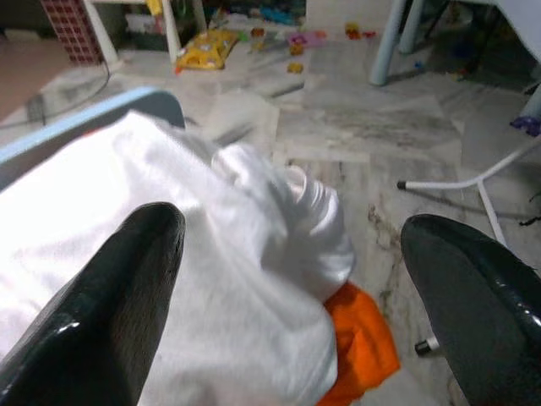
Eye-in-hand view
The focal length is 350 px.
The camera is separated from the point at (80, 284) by 61 mm.
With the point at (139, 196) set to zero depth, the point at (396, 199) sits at 1023 mm.
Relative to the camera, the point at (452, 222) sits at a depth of 88 mm.
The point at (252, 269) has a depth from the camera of 208 mm.
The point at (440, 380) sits 836 mm from the camera.
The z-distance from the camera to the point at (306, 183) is 290 mm.
